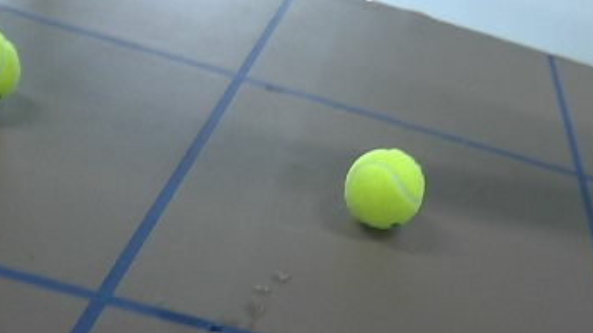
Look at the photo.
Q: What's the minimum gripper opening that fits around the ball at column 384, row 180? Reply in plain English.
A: Side to side, the width of the ball at column 384, row 180 is about 6.6 cm.
